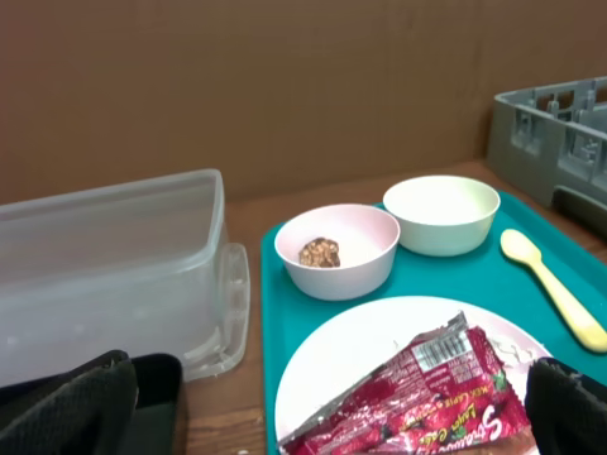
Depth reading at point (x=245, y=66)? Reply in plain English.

Point (x=245, y=66) is at a depth of 535 mm.

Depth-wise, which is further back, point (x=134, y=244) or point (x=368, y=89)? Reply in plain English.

In terms of distance to the camera, between point (x=134, y=244) and point (x=368, y=89) the larger belongs to point (x=368, y=89).

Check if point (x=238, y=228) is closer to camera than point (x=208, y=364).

Nope

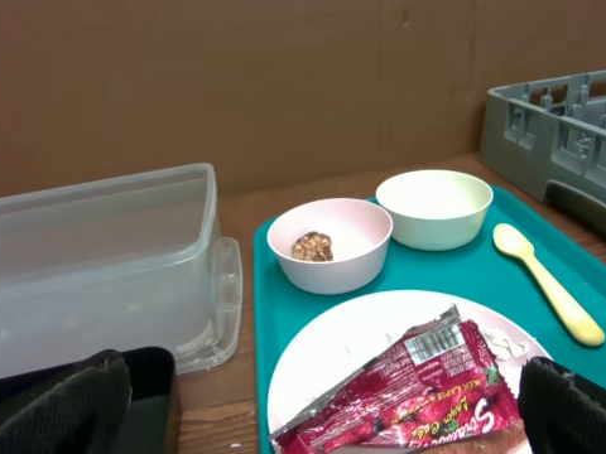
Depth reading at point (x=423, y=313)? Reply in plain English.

Point (x=423, y=313) is at a depth of 313 mm.

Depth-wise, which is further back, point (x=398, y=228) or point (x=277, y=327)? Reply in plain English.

In terms of distance to the camera, between point (x=398, y=228) and point (x=277, y=327) the larger belongs to point (x=398, y=228).

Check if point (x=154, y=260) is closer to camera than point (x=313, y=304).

Yep

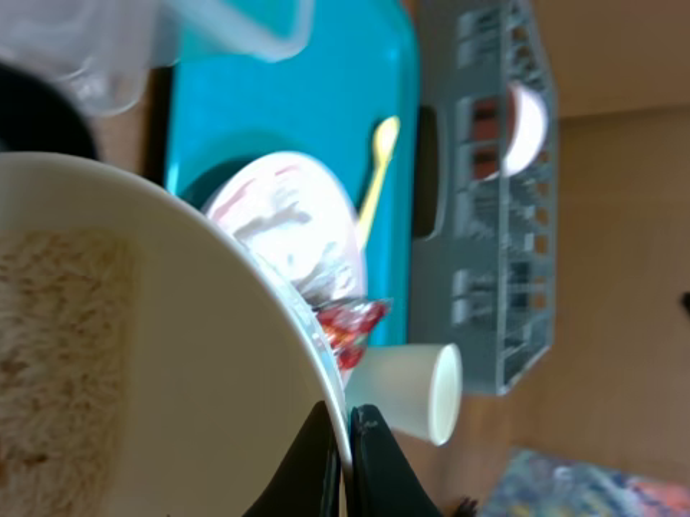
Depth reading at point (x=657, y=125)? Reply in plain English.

Point (x=657, y=125) is at a depth of 997 mm.

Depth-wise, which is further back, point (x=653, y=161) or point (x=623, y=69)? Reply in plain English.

In terms of distance to the camera, between point (x=653, y=161) and point (x=623, y=69) the larger belongs to point (x=653, y=161).

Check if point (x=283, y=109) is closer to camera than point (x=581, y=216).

Yep

